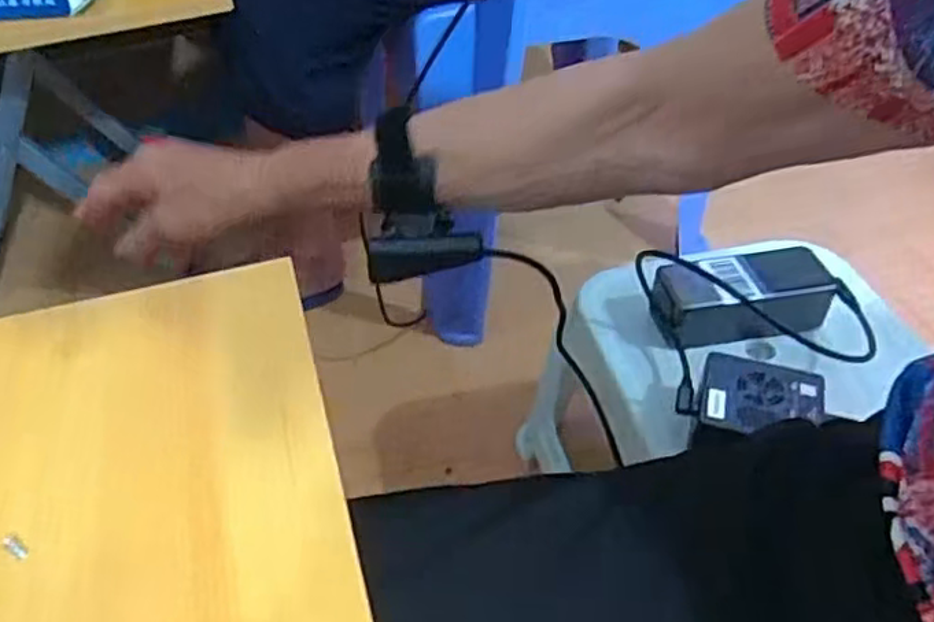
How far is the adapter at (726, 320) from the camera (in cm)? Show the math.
Edges: (648, 307), (837, 280)
Physical size ≈ 15.6 cm
Size in pixels = sqrt((837 - 648)^2 + (307 - 280)^2) = 191 px
Focal length ≈ 780 px
Depth = focal length * physical size / size in pixels = 780 * 15.6 / 191 = 63.7 cm
